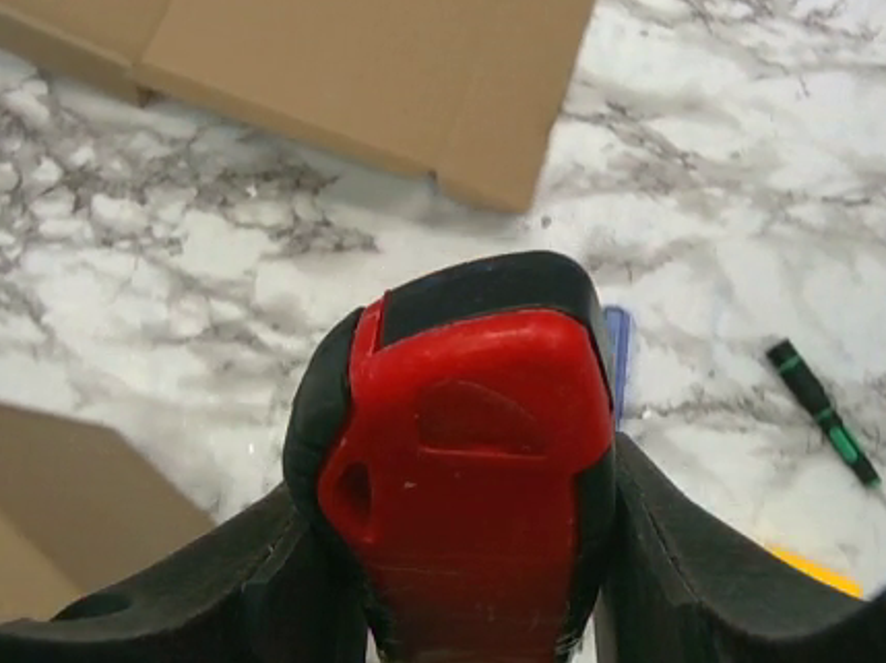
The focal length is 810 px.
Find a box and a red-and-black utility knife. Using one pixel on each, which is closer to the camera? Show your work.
Box: at (376, 1), depth ~ 50.8 cm
Red-and-black utility knife: at (449, 451), depth ~ 8.8 cm
Depths: 8.8 < 50.8
Answer: red-and-black utility knife
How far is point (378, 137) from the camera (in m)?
0.487
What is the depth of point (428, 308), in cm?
8.6
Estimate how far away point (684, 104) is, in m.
0.529
